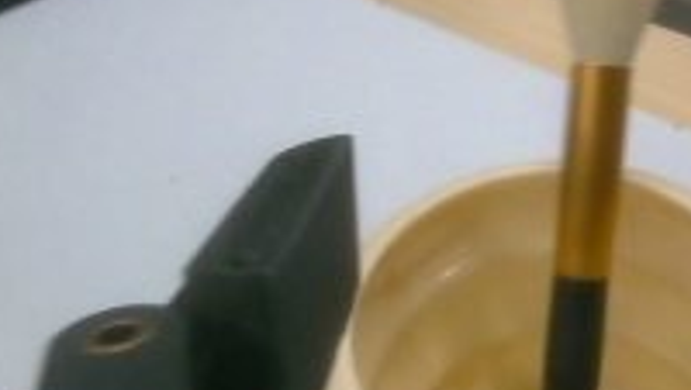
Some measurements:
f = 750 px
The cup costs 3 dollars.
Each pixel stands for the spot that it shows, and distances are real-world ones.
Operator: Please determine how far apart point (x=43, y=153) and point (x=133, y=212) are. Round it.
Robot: approx 7 cm
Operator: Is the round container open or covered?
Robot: Open at the top
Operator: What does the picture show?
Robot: A blurry close-up of a dark gripper finger beside a cream-coloured round container, with a brush-like object with a gold band and black end held over it, on a pale surface.
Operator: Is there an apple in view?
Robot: No, there is no apple in view.
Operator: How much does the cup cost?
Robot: 3 dollars
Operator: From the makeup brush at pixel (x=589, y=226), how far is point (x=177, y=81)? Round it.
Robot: 31 cm
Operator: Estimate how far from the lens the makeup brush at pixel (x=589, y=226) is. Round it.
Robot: Roughly 15 cm from the viewpoint.
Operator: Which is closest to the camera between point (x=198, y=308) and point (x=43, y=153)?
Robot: It's point (x=198, y=308).
